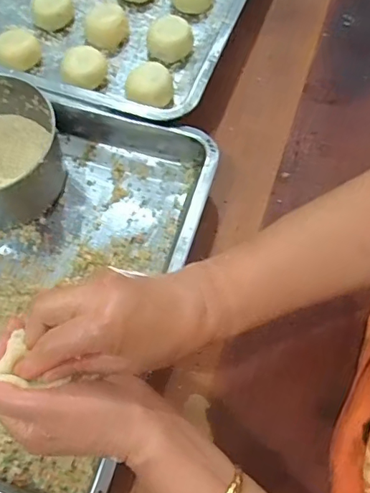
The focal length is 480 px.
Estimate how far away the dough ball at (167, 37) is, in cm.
56.8
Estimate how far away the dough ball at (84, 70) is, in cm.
55.5
